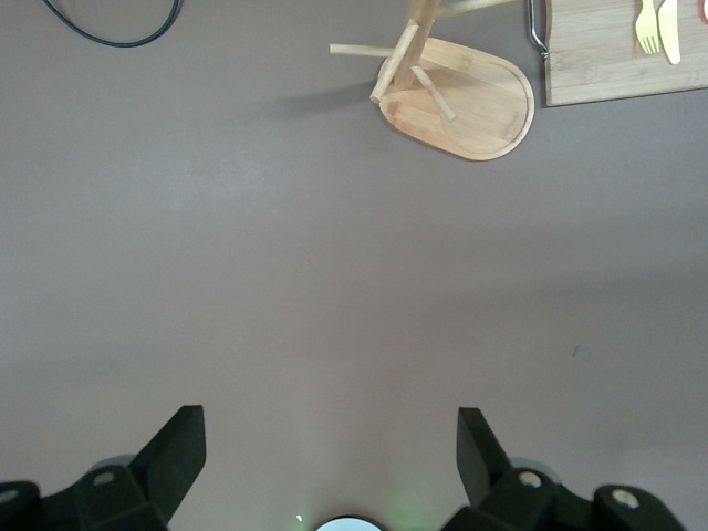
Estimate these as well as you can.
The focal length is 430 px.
Q: How far are the wooden rack at (454, 95) and the spot at (605, 121) from each other (m)? Format: JSON
A: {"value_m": 0.214}
Q: I need to know: is the wooden rack at (454, 95) over 1 m from the camera? Format: JSON
A: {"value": false}
Q: depth from camera for the spot at (605, 121)
[m] Format: JSON
A: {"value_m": 0.587}
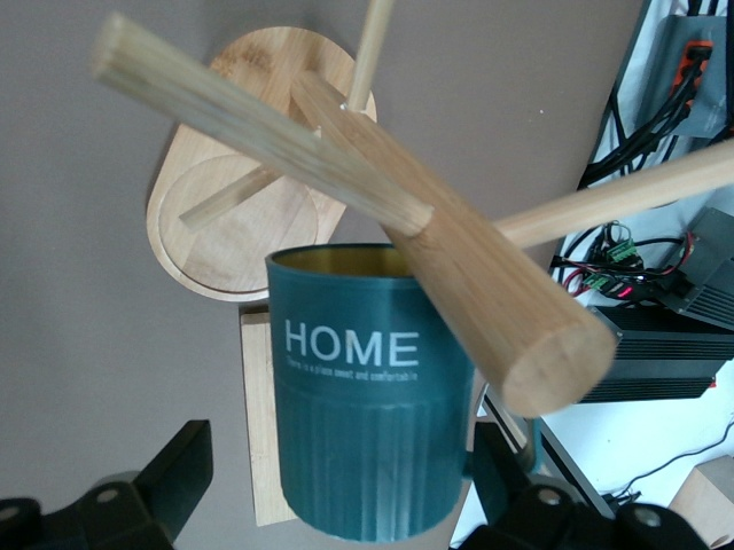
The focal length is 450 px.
Q: How far are the spot at (169, 295) and the dark teal mug at (369, 389) from each other (m)? Format: JSON
A: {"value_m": 0.289}
Q: I need to know: is the dark teal cup at (369, 441) over 0.08 m from the camera? Format: JSON
A: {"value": true}
Q: depth from camera for the spot at (43, 180)
[m] Format: JSON
A: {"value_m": 0.298}
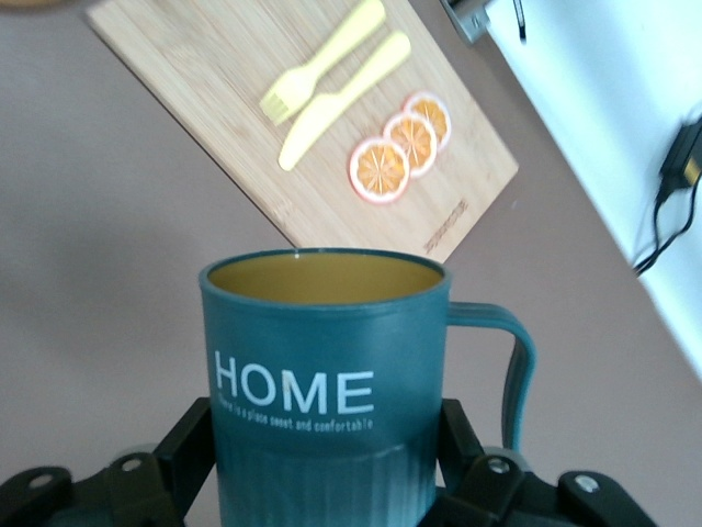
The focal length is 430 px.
Q: How far are the mug at (325, 385) and the spot at (219, 254) from each other (m)? Format: JSON
A: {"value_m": 0.258}
Q: I need to know: is the spot at (333, 243) over 0.2 m from the camera? Format: JSON
A: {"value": true}
Q: depth from camera for the mug at (325, 385)
[m] Format: JSON
A: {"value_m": 0.101}
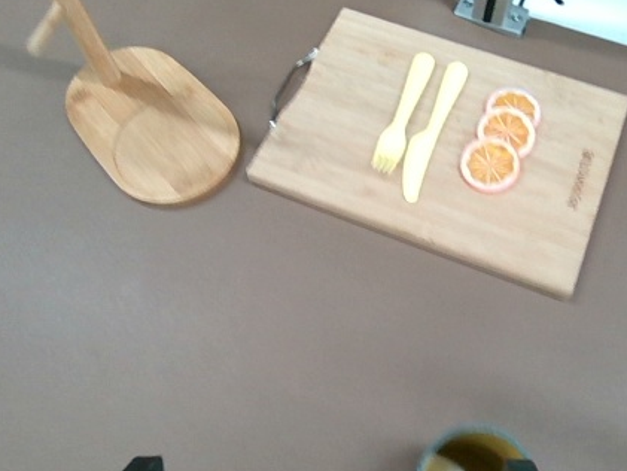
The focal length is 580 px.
Q: How far are the spot at (371, 437) and the spot at (118, 43) from each other (m)? Format: JSON
A: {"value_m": 0.518}
Q: I need to know: is the spot at (490, 8) over 0.3 m from the camera? Format: JSON
A: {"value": true}
Q: depth from camera for the spot at (371, 437)
[m] Format: JSON
A: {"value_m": 0.470}
